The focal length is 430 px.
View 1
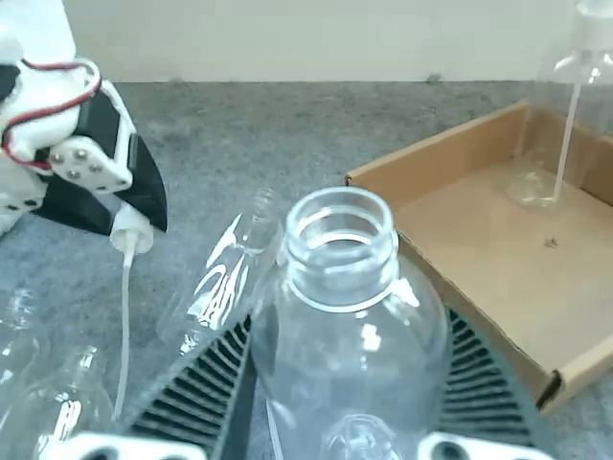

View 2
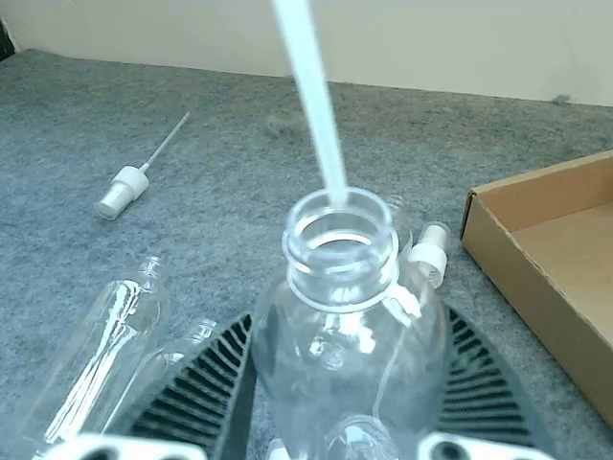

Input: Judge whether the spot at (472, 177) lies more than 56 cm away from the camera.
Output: No
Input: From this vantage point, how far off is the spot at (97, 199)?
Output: 34.9 cm
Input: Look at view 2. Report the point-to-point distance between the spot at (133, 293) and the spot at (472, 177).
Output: 25.1 cm
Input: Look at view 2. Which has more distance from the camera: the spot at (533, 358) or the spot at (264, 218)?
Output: The spot at (264, 218)
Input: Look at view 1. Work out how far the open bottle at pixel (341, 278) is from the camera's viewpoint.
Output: 8.7 cm
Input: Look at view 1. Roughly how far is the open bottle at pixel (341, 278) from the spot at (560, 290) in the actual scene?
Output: 19.5 cm
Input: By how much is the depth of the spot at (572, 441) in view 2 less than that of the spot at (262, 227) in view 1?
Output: 10.9 cm
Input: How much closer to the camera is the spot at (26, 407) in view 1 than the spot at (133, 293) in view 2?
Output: 5.6 cm
